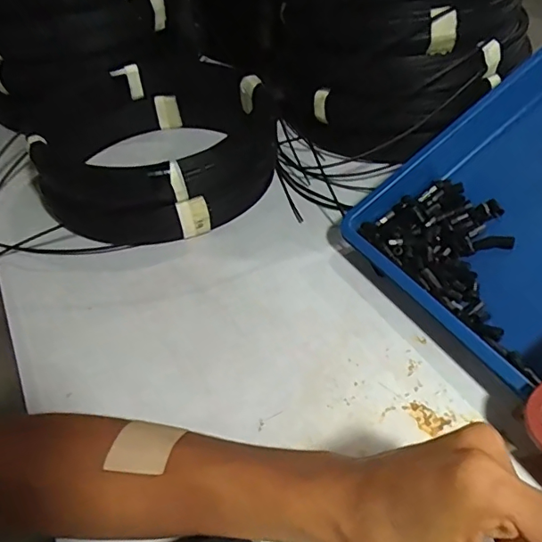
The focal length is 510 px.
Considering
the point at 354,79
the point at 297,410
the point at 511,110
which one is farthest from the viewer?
the point at 354,79

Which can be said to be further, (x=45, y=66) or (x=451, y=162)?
(x=45, y=66)

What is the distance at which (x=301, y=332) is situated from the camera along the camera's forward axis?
0.425 meters

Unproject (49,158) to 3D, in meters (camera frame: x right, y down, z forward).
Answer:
(-0.215, -0.109, 0.497)

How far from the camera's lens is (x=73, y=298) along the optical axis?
47.6 cm

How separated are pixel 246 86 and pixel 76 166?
22.2cm

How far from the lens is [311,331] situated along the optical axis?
0.426 meters

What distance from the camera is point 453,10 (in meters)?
0.490

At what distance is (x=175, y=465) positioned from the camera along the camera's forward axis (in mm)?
273

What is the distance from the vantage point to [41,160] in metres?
0.504

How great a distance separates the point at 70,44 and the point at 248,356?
1.473ft

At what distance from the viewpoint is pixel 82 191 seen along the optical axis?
49.2cm

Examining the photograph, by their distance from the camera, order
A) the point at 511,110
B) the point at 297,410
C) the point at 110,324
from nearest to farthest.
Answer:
the point at 297,410 → the point at 110,324 → the point at 511,110

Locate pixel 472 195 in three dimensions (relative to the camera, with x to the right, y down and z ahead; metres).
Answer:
(0.184, -0.069, 0.467)

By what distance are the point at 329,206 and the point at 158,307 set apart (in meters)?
0.210

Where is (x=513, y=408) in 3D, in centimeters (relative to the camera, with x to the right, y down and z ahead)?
(16.8, 9.6, 35.6)

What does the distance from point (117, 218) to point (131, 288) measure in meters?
0.074

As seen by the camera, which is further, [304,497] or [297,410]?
[297,410]

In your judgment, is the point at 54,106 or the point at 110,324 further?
the point at 54,106

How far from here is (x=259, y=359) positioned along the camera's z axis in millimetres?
407

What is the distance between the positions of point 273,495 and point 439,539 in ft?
0.261

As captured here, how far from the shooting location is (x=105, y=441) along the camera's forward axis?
0.287m

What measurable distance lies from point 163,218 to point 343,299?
0.634ft
